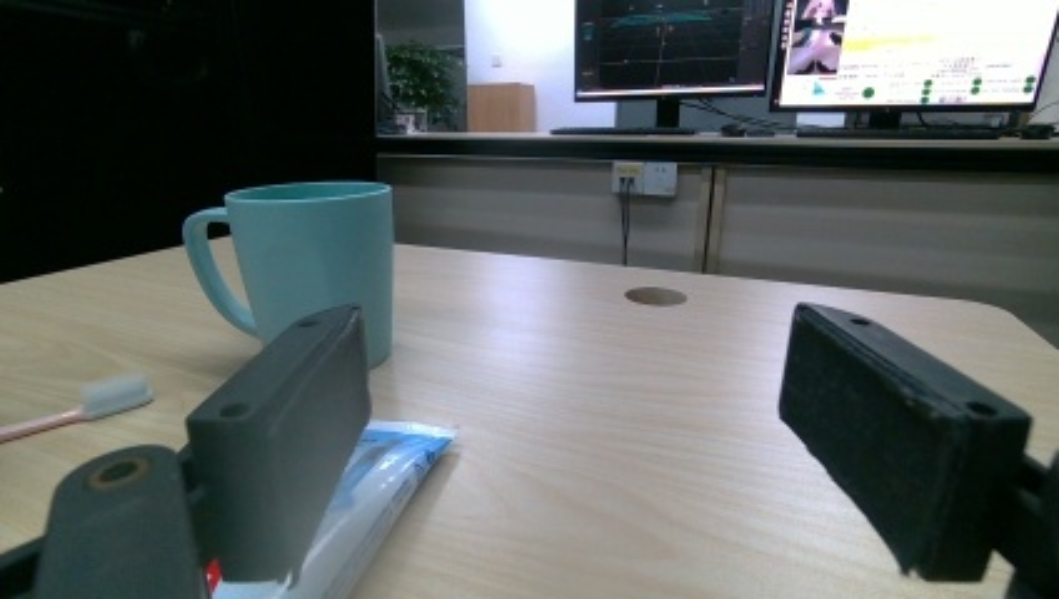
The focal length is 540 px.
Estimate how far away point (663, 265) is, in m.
1.51
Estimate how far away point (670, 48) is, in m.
1.64
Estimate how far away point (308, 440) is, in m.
0.07
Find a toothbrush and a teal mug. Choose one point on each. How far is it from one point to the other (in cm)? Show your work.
Toothbrush: at (116, 393), depth ≈ 27.8 cm
Teal mug: at (310, 228), depth ≈ 26.5 cm
Difference in the image plane ≈ 13.5 cm
Depth difference = 27.8 − 26.5 = 1.3 cm
Straight-line distance = √(difference in the image plane² + depth difference²) = √(13.5² + 1.3²) = 13.6 cm
